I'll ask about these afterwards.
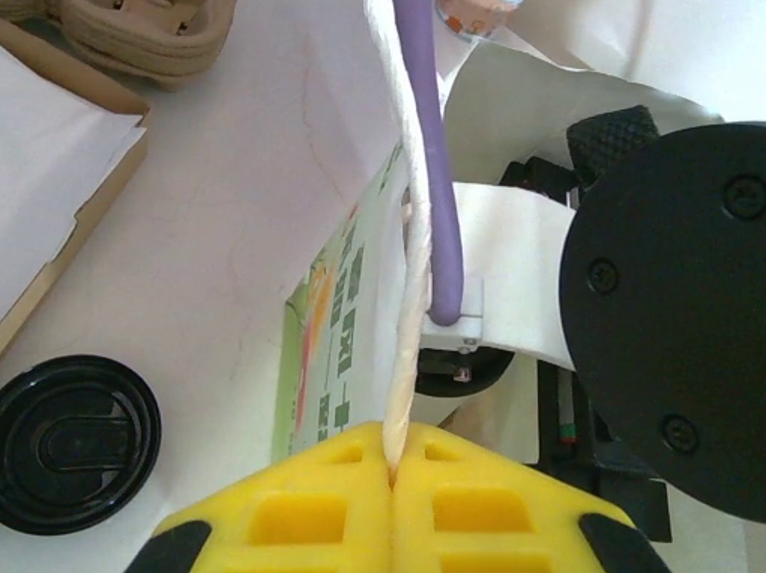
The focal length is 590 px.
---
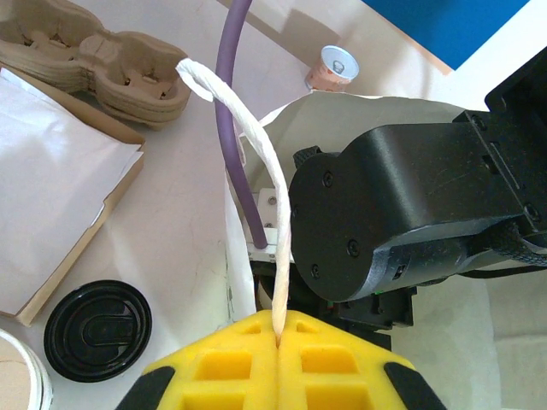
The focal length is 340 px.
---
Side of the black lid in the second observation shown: left.
